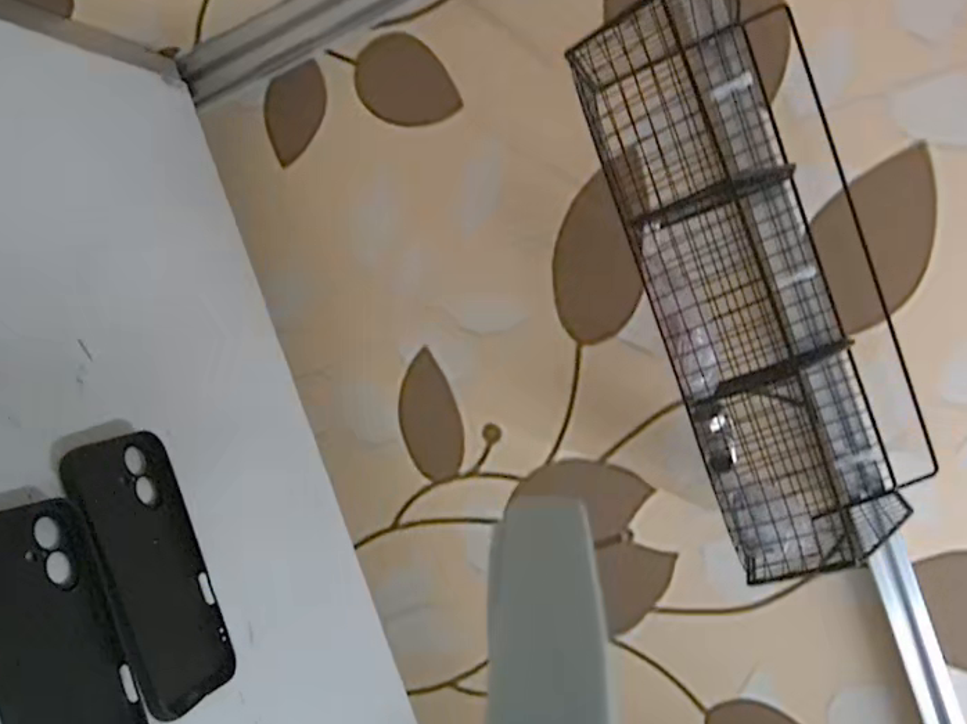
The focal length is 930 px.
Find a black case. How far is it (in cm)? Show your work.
Location: (169, 620)
Opposite edges: (106, 441), (197, 702)
Size in the image = √((197 - 106)² + (702 - 441)²) = 276 px
True size ≈ 15.0 cm
Distance from the camera = focal length × true size / size in the image = 930 × 15.0 / 276 = 50.5 cm
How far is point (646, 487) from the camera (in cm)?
78.6
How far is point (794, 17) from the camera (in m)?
0.709
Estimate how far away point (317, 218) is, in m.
0.818
